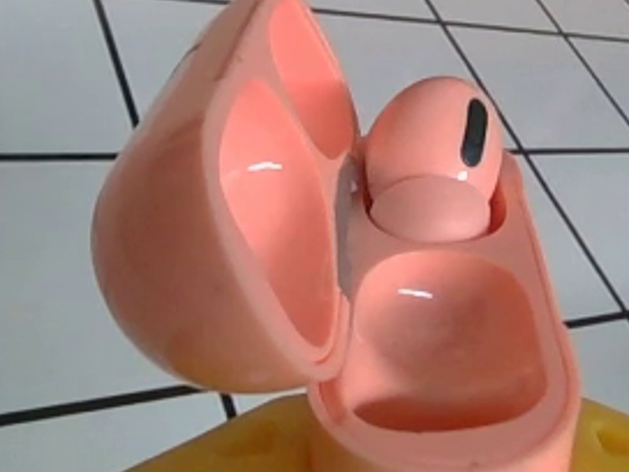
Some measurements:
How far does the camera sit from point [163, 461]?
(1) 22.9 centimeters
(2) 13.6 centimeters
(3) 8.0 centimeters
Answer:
(3) 8.0 centimeters
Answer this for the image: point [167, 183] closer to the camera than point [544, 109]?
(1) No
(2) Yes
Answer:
(2) Yes
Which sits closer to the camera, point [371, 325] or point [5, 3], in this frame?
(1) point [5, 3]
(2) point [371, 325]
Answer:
(2) point [371, 325]
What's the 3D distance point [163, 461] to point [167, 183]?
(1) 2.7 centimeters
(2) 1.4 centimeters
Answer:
(1) 2.7 centimeters
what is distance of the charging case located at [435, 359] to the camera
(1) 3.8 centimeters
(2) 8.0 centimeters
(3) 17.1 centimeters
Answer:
(2) 8.0 centimeters
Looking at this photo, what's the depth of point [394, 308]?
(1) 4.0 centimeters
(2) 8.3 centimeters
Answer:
(2) 8.3 centimeters
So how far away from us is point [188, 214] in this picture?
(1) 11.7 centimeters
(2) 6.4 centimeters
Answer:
(2) 6.4 centimeters
